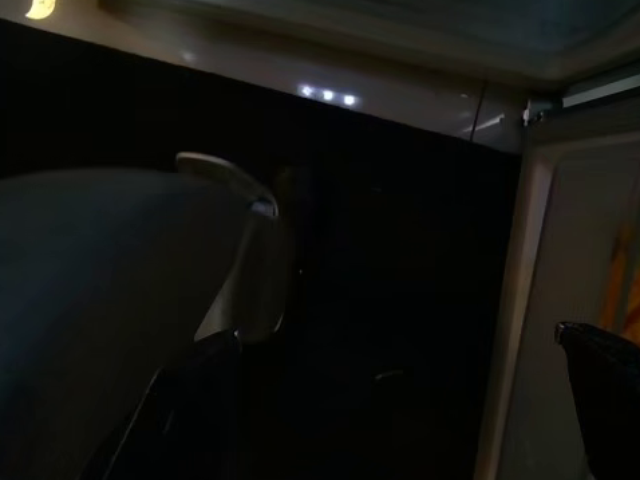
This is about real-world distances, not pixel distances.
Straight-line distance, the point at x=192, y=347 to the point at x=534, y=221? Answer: 15.7 inches.
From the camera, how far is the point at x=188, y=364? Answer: 3.5 inches.
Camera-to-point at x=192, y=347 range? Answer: 3.8 inches.
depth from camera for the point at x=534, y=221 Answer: 17.3 inches.
